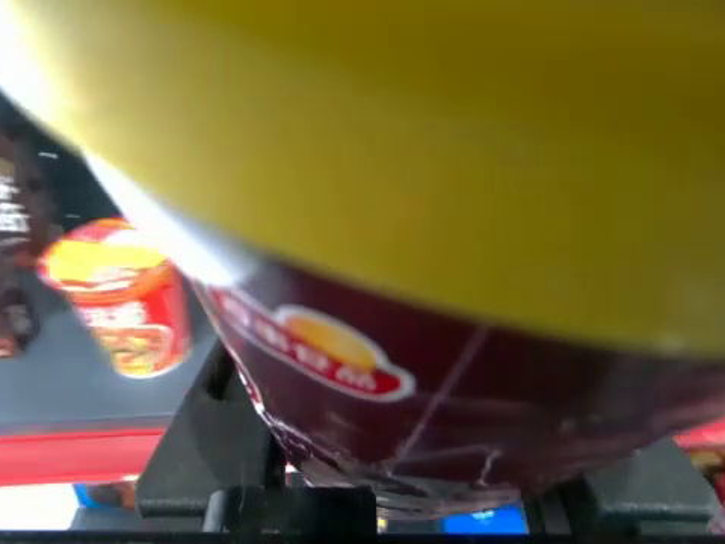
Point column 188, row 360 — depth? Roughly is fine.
Around 402 millimeters.
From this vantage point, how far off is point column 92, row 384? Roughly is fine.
The depth is 384 millimeters.
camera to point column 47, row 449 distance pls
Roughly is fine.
Approximately 355 millimeters.
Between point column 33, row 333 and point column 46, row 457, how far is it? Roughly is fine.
Around 116 millimeters, point to point.
